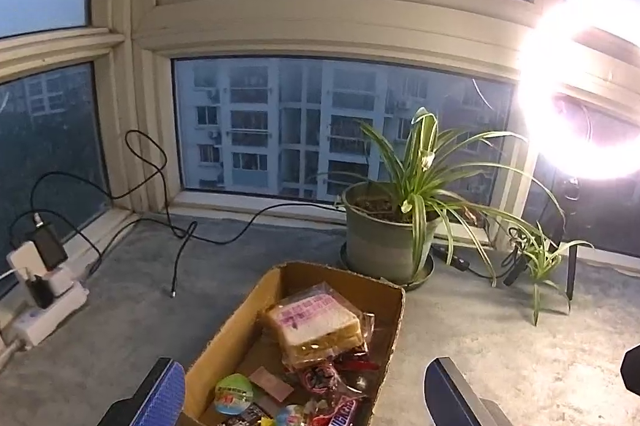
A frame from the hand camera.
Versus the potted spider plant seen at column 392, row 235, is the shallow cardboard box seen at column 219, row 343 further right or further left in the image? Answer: left
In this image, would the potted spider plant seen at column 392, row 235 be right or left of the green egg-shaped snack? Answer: right
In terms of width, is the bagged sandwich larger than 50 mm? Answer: yes
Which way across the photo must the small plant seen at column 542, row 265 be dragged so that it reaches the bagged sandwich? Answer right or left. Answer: left
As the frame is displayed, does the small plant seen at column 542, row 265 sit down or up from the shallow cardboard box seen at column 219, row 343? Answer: up
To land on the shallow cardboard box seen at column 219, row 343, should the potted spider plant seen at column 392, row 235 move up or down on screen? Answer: down
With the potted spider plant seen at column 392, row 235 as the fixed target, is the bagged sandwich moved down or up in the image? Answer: up
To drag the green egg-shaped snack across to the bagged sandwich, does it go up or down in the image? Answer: up
